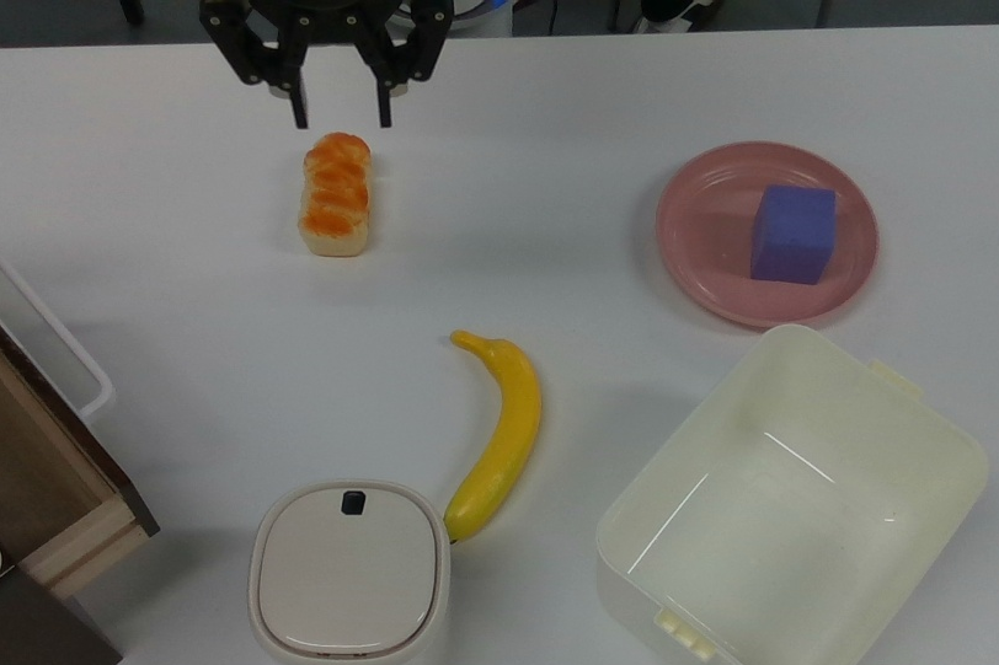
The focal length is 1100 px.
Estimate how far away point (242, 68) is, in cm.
63.1
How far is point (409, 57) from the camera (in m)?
0.65
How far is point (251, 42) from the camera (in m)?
0.64
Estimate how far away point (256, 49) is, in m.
0.64
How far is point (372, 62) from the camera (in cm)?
62.7
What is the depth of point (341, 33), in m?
0.61
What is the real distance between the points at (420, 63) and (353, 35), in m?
0.05
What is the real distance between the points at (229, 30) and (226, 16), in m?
0.007
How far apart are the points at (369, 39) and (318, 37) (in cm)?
3.0
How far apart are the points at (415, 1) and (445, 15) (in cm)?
1.8
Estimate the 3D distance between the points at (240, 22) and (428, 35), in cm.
10.3
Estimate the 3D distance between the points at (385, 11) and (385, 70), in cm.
4.5
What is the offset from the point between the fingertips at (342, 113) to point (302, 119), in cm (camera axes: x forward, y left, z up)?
-1.4, 2.3, -0.8
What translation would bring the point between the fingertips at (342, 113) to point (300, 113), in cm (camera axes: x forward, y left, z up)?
-1.4, 2.3, -0.4
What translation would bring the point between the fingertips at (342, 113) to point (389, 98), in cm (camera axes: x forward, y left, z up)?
-2.0, -3.2, 0.3
